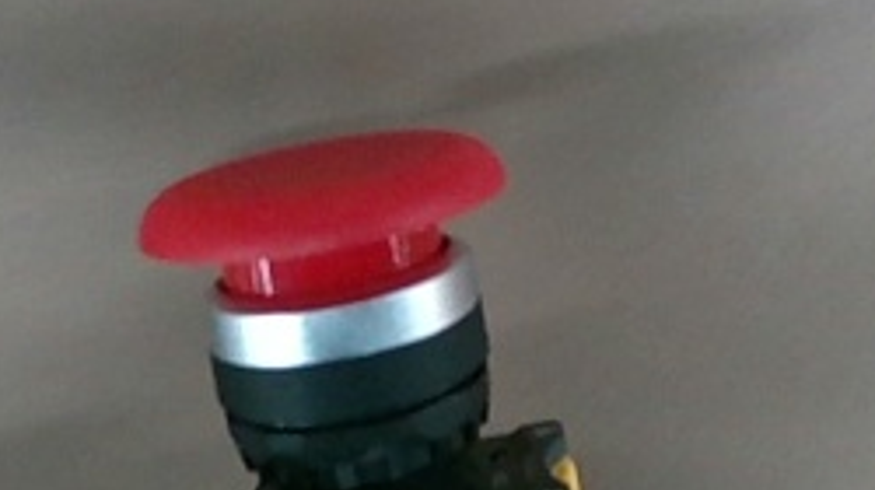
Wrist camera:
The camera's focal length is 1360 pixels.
Prompt: How far is the red button at <334, 218> from me, looking through this camera?
Response: 13.9 cm

Prompt: How long is the red button at <334, 218> physically?
Response: 3.8 cm

